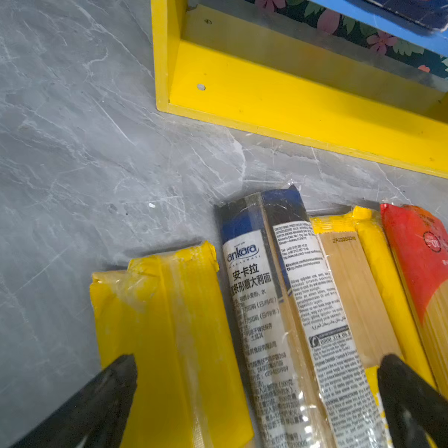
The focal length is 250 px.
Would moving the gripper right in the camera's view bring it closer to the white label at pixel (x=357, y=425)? yes
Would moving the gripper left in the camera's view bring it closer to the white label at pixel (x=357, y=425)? no
